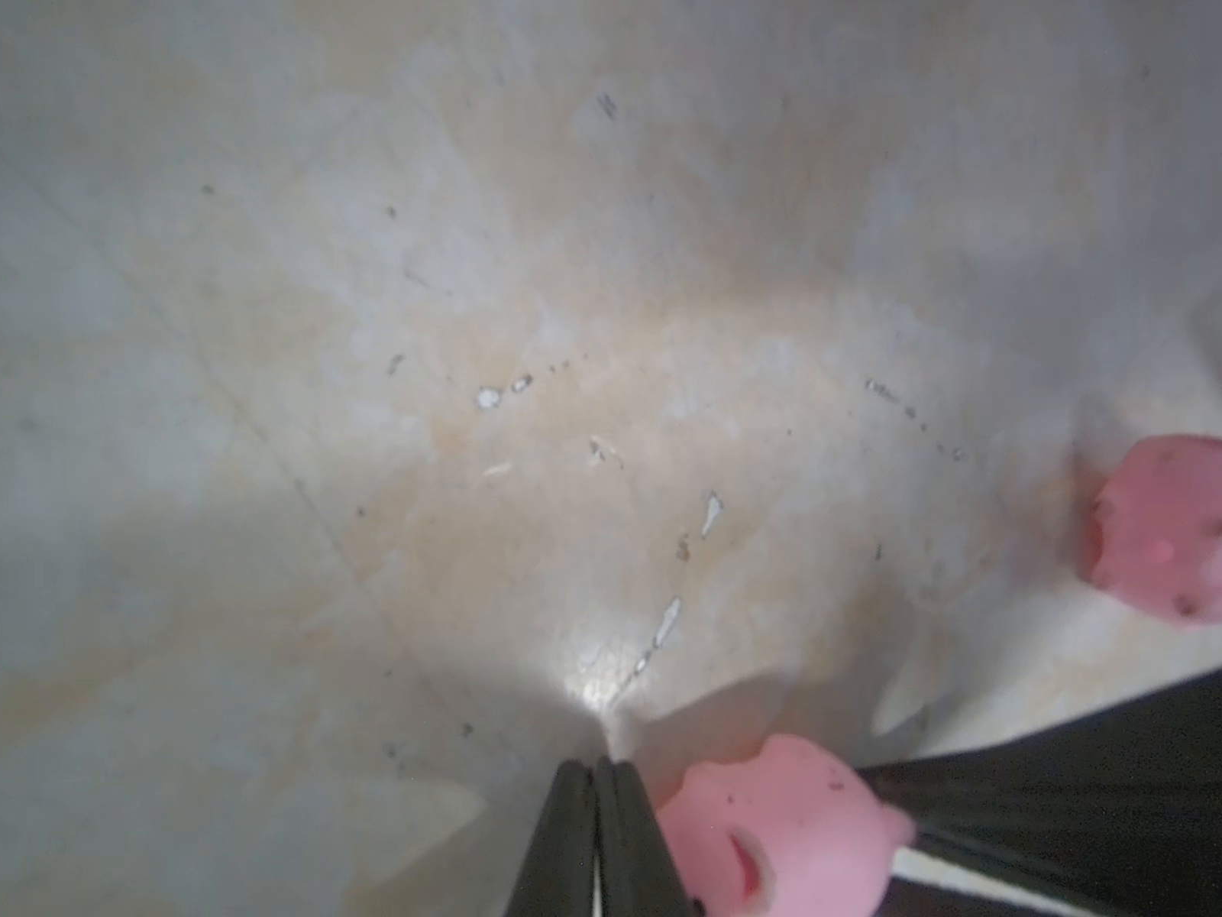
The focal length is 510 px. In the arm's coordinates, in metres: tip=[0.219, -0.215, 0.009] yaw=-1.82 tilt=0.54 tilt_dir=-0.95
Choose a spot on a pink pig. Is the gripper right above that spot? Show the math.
Pink pig: pixel (780, 832)
Spot straight below the gripper: (578, 770)
Gap right in the image ≈ 0.024 m
Gap up in the image ≈ 0.000 m
Image right, in the arm's axes = (cos(yaw), sin(yaw)) = (cos(-1.82), sin(-1.82)) = (-0.247, -0.969)
Image up, in the arm's axes = (-sin(yaw), cos(yaw)) = (0.969, -0.247)
Move = gap right × image right + gap up × image up = 0.024 × (-0.247, -0.969) + 0.000 × (0.969, -0.247) = (-0.006, -0.023) m
Goal = tip + move = (0.219, -0.215) + (-0.006, -0.023) = (0.213, -0.238) m
Length of the move = √((-0.006)² + (-0.023)²) = 0.024 m
Lined up (within 0.02 m)? 0.024 ≥ 0.02, so no
